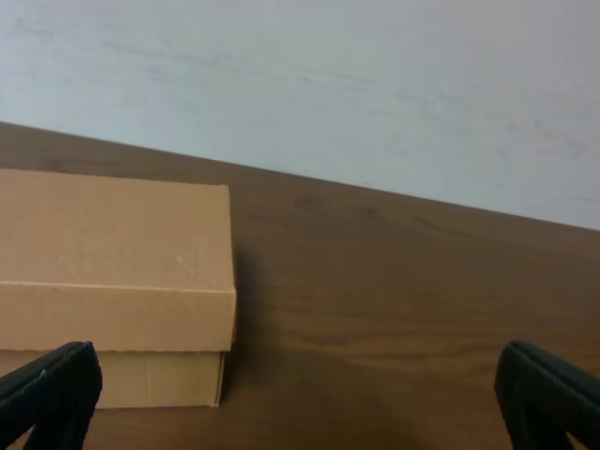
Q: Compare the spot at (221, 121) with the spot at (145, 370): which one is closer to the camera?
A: the spot at (145, 370)
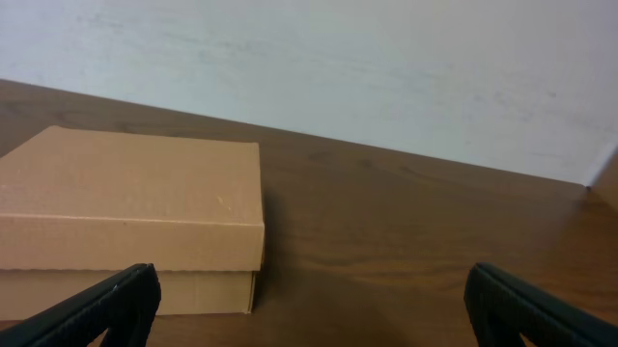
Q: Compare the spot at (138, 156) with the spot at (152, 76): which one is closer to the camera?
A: the spot at (138, 156)
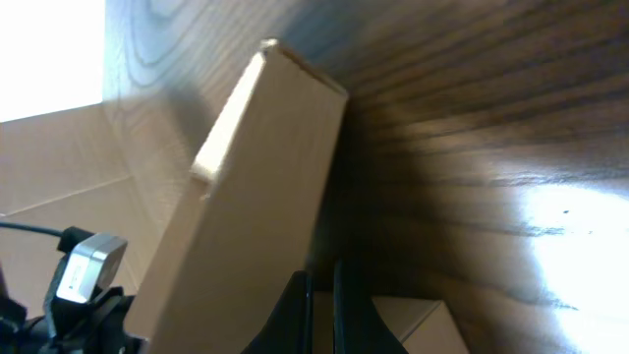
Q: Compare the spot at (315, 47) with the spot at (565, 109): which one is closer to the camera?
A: the spot at (565, 109)
